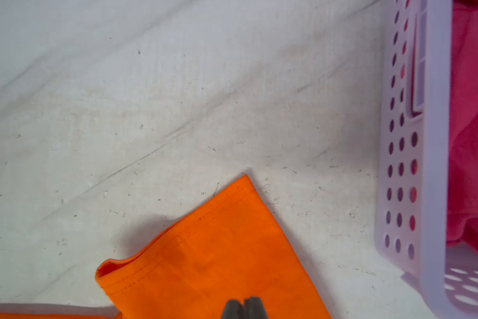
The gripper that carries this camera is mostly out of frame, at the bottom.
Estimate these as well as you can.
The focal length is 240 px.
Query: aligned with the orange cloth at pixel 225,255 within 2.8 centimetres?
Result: No
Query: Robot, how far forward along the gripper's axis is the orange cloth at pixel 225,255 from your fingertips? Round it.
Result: 9 centimetres
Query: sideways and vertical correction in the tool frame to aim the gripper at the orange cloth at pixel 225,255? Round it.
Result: Left by 1 centimetre / down by 5 centimetres
